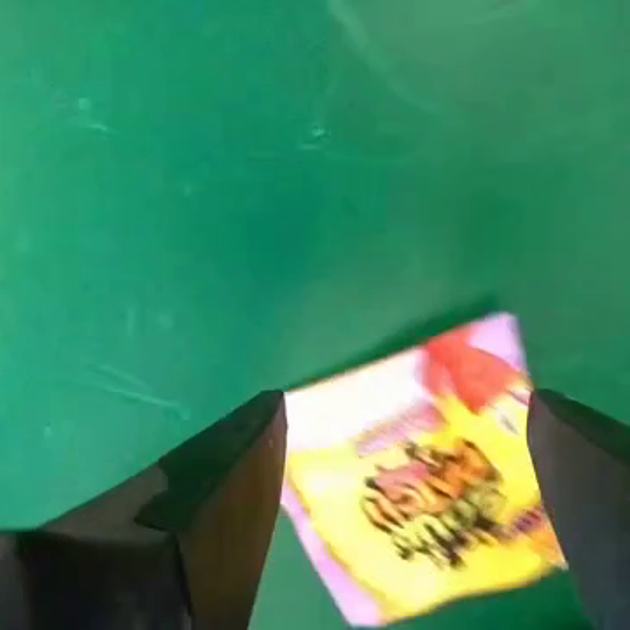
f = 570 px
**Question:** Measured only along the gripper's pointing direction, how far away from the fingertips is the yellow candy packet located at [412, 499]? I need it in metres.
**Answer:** 0.040 metres

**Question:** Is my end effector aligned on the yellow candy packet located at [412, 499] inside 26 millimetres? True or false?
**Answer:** false

